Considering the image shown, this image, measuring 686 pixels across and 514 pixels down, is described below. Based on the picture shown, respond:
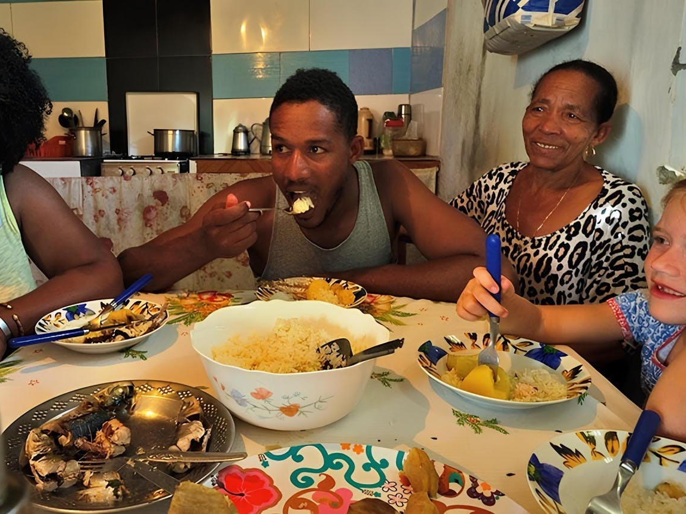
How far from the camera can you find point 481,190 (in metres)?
2.57

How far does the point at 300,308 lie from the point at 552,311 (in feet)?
2.03

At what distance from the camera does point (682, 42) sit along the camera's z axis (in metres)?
1.74

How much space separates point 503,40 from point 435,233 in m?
1.15

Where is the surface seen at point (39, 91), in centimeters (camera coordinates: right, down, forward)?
(-82, -45, 145)

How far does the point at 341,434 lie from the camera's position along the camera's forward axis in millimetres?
844

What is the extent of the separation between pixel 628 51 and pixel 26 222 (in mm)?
2017

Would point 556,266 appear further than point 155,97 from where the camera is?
No

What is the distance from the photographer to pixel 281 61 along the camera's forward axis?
189 inches

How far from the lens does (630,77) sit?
204 cm

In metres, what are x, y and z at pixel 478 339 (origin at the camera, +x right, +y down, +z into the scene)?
(0.28, 0.17, 1.19)

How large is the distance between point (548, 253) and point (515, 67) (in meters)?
1.27

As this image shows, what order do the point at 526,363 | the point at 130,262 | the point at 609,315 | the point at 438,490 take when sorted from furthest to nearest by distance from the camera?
the point at 130,262, the point at 609,315, the point at 526,363, the point at 438,490

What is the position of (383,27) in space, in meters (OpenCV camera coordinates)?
(0.32, -1.91, 4.71)

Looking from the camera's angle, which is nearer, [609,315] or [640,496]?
[640,496]

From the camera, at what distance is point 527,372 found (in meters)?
1.07

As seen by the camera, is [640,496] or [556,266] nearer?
[640,496]

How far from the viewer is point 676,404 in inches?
35.1

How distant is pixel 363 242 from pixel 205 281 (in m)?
1.06

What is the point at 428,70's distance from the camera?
4.32 m

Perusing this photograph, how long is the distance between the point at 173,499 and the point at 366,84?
4.58 m

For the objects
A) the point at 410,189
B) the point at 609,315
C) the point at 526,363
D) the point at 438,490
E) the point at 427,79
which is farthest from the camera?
the point at 427,79

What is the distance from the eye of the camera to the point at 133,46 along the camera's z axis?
4719mm
